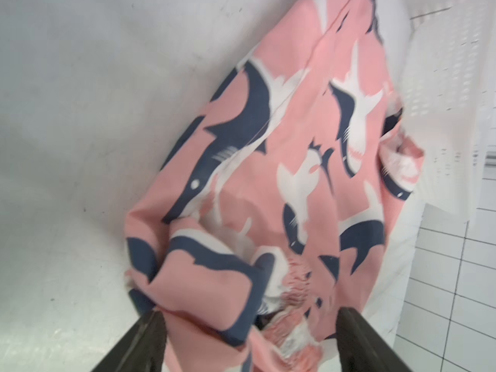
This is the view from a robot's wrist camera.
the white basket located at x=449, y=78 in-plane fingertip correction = 278 mm right, 38 mm up.
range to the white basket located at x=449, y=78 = 335 mm.
